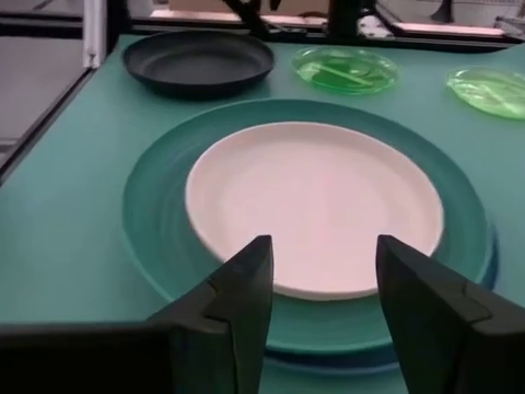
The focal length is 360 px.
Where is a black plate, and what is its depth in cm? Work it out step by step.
Position in the image: (200, 65)
Endpoints: (125, 65), (272, 65)
Apparent span = 272 - 125 = 147 px
Physical span ≈ 18.9 cm
Distance = focal length × physical span / apparent span = 360 × 18.9 / 147 = 46.3 cm
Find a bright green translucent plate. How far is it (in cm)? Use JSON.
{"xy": [502, 92], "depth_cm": 49.7}
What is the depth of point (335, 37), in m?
0.59
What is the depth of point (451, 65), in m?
0.58
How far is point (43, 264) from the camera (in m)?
0.25
